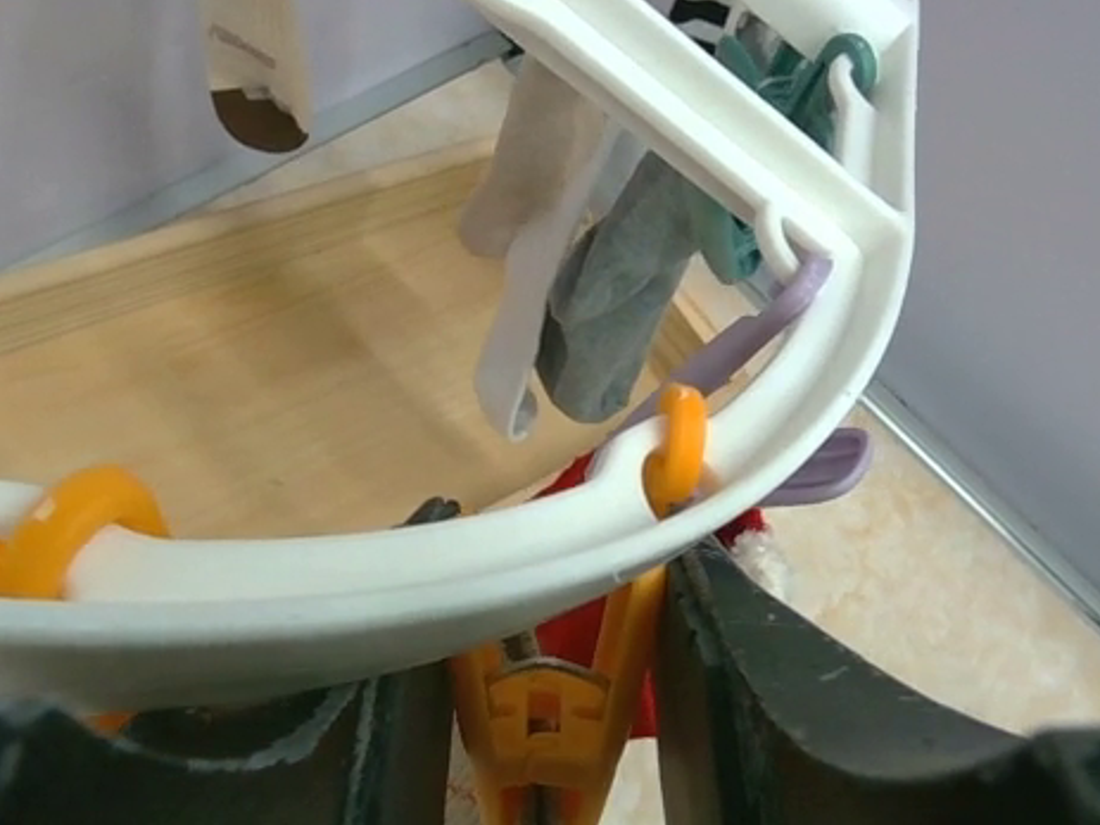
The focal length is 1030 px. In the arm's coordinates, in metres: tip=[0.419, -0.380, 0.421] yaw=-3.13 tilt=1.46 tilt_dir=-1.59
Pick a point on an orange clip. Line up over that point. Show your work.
Orange clip: pixel (552, 714)
Spot straight below the gripper: (553, 525)
Error right in the picture ~ -0.004 m
Error up in the picture ~ -0.032 m
Picture right, in the arm's axes = (cos(yaw), sin(yaw)) = (cos(-3.13), sin(-3.13)) = (-1.000, -0.012)
Picture up, in the arm's axes = (-sin(yaw), cos(yaw)) = (0.012, -1.000)
Move = error right * picture right + error up * picture up = -0.004 * (-1.000, -0.012) + (-0.032) * (0.012, -1.000) = (0.004, 0.032) m
Target = tip + move = (0.419, -0.380) + (0.004, 0.032) = (0.423, -0.348) m
Length of the move = sqrt(0.004**2 + 0.032**2) = 0.032 m
Lined up before moving (within 0.02 m)? 0.032 >= 0.02, so no
